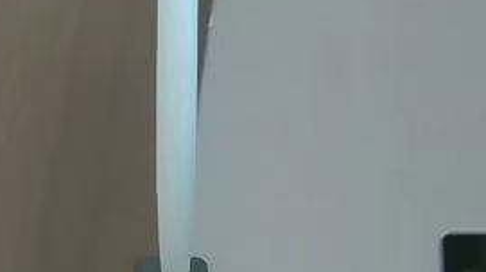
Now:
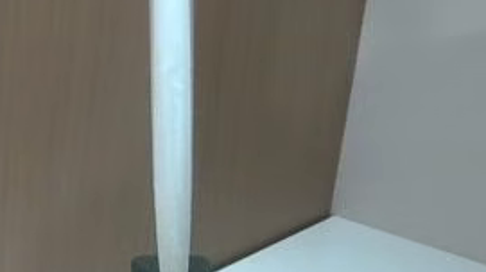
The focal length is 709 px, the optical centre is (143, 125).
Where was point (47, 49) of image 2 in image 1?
out of view
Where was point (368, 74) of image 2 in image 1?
out of view
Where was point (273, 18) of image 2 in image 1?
out of view
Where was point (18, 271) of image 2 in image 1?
out of view
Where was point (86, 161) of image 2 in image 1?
out of view
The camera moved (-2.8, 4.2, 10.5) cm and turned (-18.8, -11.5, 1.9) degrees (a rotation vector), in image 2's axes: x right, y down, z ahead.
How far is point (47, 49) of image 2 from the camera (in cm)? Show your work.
Match in image 1: out of view, so can't triangulate
Estimated depth ~ 42.9 cm
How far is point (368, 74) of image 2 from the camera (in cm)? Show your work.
Match in image 1: out of view, so can't triangulate
Estimated depth ~ 79.8 cm
